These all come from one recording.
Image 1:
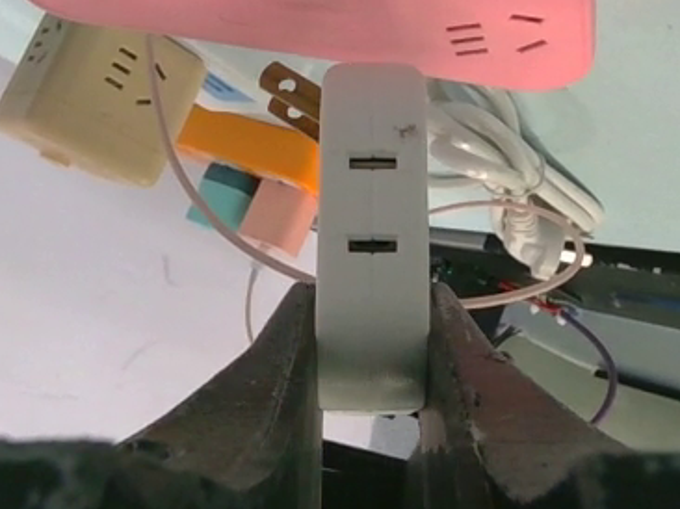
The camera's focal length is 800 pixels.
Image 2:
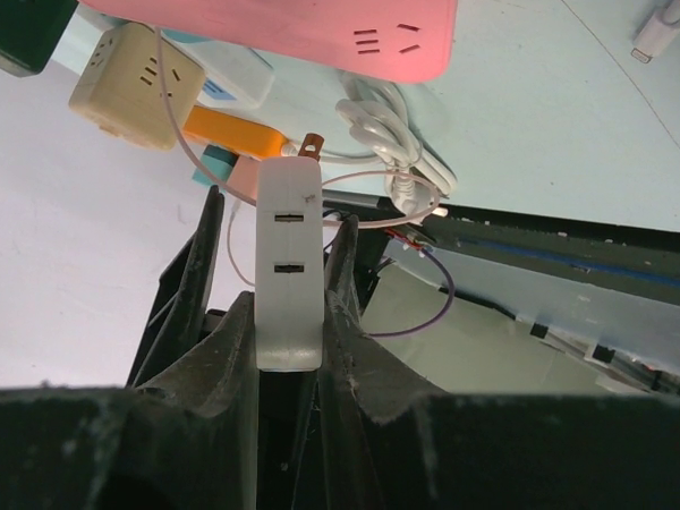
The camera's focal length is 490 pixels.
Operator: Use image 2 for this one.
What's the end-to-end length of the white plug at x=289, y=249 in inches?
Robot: 2.1 in
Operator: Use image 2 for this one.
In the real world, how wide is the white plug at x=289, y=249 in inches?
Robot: 0.7 in
